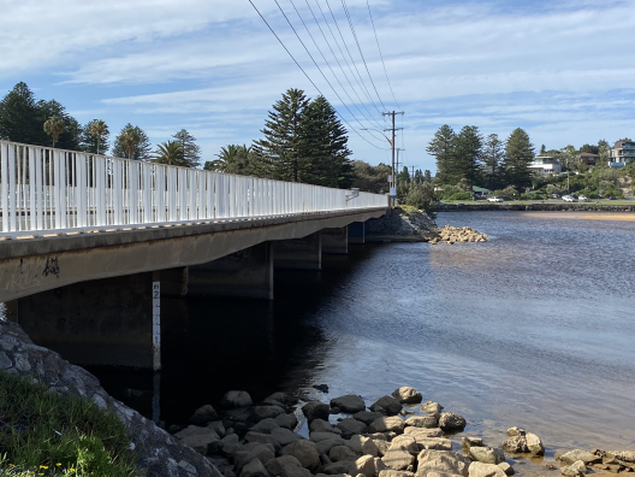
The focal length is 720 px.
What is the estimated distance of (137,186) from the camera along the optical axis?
12856mm

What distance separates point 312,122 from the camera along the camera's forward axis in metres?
77.8

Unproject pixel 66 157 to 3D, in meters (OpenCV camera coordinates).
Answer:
(-3.68, -1.19, 10.39)

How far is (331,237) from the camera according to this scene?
167 feet

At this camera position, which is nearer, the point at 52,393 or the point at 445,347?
the point at 52,393

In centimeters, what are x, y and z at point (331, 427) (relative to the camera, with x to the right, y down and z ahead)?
(22, 299, 1144)

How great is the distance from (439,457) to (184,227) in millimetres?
6890

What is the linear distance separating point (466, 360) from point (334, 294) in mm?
12626

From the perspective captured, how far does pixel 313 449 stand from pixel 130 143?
69.3 m

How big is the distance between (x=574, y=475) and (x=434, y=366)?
6901 millimetres

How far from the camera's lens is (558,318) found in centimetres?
2383

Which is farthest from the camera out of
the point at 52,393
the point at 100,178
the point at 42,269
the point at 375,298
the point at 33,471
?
the point at 375,298

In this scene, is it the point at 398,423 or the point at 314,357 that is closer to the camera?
the point at 398,423

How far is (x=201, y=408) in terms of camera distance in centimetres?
1226

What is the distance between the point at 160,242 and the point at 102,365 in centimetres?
323

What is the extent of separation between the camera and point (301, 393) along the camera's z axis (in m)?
14.3

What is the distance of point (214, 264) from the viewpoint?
2621 cm

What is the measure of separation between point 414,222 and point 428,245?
829cm

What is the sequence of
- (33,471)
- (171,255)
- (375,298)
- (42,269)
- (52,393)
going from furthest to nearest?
(375,298)
(171,255)
(42,269)
(52,393)
(33,471)

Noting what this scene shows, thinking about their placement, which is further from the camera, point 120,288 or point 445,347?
point 445,347

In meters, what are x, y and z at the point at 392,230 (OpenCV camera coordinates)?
(6.77, -0.71, 65.45)

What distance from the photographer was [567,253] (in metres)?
49.5

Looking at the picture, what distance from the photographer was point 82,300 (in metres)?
14.3
